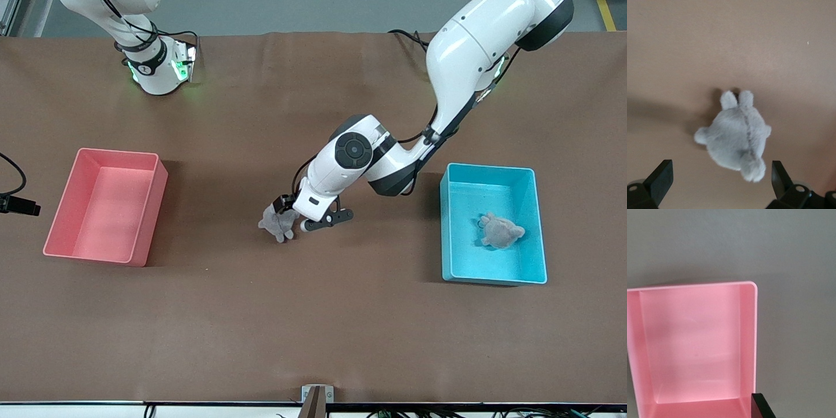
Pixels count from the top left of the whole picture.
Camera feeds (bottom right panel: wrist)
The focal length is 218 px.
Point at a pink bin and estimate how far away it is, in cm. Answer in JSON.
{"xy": [688, 352], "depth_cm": 51.3}
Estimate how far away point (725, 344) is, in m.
0.511
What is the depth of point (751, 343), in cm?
42.5
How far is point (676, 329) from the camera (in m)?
0.496
